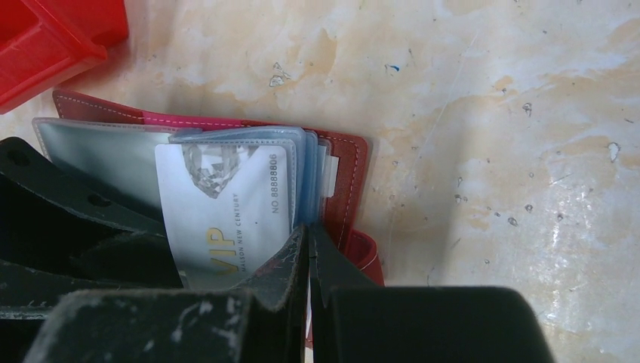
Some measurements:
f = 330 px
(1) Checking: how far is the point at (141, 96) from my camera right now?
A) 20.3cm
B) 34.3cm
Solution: A
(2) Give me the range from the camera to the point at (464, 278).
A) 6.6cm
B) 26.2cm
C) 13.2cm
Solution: C
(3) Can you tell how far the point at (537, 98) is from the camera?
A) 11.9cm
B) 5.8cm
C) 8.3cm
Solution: A
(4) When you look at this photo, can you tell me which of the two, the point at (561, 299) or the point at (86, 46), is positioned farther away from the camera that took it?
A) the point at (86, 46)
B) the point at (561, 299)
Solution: A
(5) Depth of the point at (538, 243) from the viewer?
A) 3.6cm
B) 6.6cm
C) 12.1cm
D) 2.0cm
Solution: C
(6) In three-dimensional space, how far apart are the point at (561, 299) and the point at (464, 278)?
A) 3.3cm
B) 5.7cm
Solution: A
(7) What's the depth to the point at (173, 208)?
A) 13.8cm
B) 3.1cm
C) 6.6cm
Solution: A
